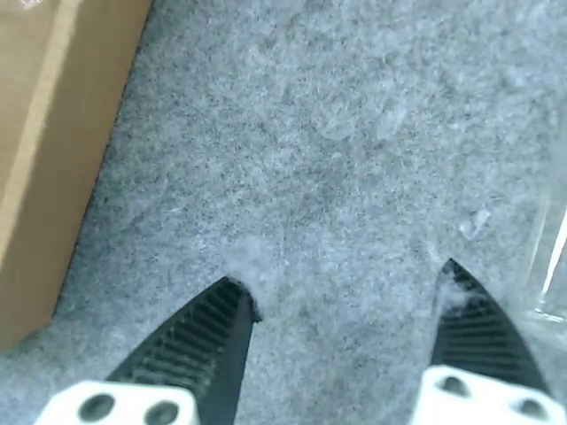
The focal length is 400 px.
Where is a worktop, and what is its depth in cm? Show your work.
Pixel: (355, 133)
Opposite edges: (87, 212), (544, 212)
Size in the image = 544 - 87 = 457 px
Physical size ~ 16.4 cm
Depth = focal length * physical size / size in the image = 400 * 16.4 / 457 = 14.4 cm
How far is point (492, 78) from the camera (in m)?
0.136
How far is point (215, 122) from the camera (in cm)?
14.4
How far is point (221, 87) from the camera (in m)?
0.143
